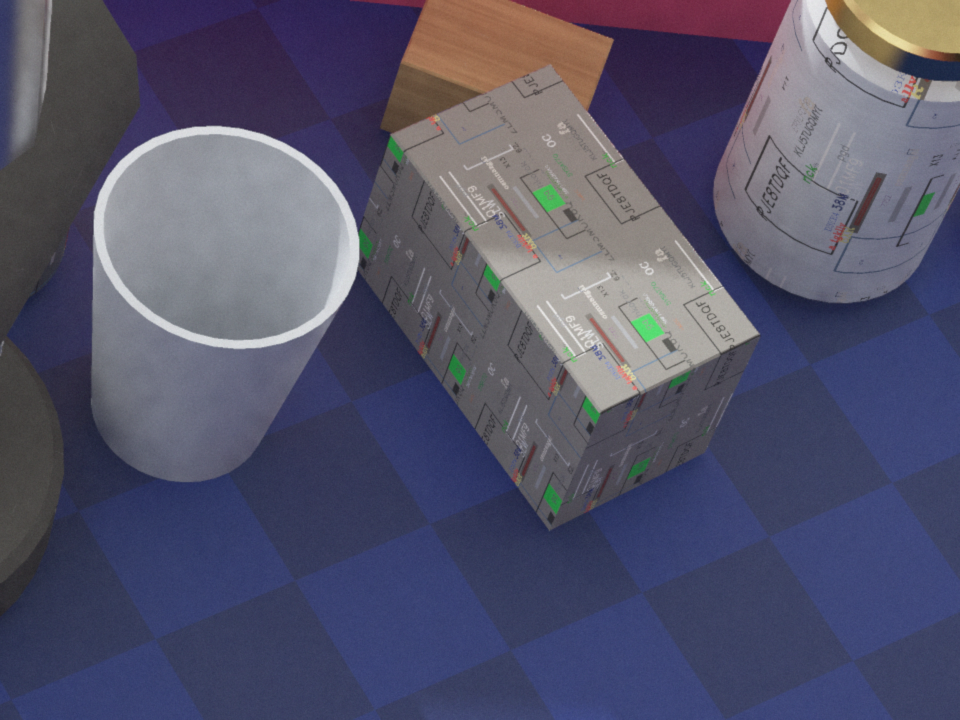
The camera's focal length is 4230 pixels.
Question: Tell me the distance from the camera to the cup near column 212, row 273. Report lengths in feet. A rough figure will do. Reply in plain English.
Answer: From where the picture was taken, the cup near column 212, row 273 is about 5 ft away.

Question: How far is point column 1, row 558 from where the picture was taken (feet)? A rough figure will do. Reply in plain English.
Answer: Point column 1, row 558 lies at roughly 4 ft from the camera.

Question: How far from the camera would you say the box near column 551, row 295 is (feet)? A rough figure will do. Reply in plain English.
Answer: The estimated depth of the box near column 551, row 295 from the camera is 5 ft.

Question: What's the distance to point column 585, row 215 from the camera position (feet)? A rough figure will do. Reply in plain English.
Answer: The distance from the camera to point column 585, row 215 is 5 ft.

Question: distance camera point column 195, row 24
Report lengths in feet. A rough figure will do. Reply in plain English.
Answer: Relative to the camera, point column 195, row 24 sits at a depth of 5 ft.

Question: Give me the range from the camera to point column 525, row 135. Report lengths in feet. A rough figure will do. Reply in plain English.
Answer: The depth of point column 525, row 135 is 5 ft.

Question: In this picture, how far from the camera is point column 398, row 170 (feet)? A rough figure will do. Reply in plain English.
Answer: Point column 398, row 170 sits 5 ft from the camera.

